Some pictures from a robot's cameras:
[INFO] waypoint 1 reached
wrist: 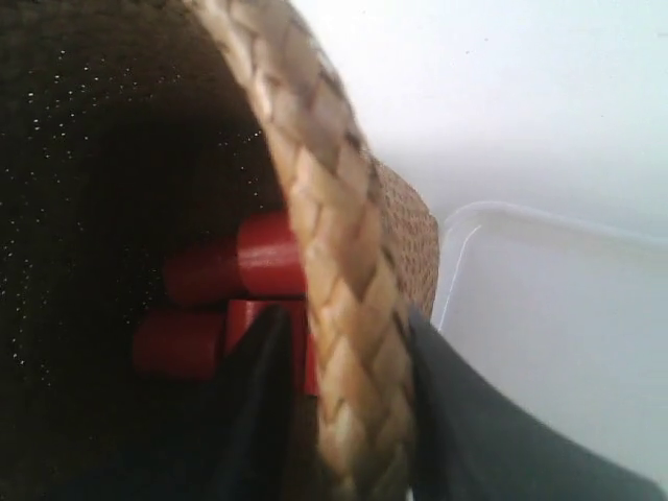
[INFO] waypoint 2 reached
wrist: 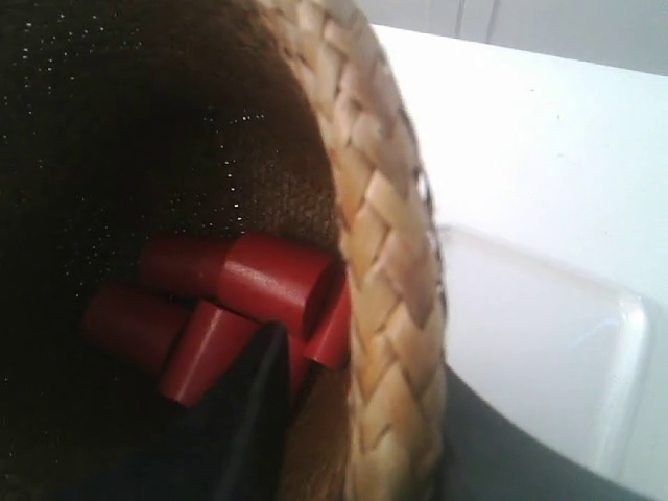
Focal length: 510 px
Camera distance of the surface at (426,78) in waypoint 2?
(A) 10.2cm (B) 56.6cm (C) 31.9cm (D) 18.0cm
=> B
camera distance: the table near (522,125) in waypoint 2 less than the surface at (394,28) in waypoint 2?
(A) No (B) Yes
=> B
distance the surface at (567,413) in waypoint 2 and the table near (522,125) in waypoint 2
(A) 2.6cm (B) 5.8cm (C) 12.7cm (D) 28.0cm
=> D
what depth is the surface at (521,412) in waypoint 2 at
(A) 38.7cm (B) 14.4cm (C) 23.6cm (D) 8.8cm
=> A
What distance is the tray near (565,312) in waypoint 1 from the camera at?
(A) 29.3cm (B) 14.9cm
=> A
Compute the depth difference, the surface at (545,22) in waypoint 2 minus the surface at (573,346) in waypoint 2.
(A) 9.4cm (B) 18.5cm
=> B
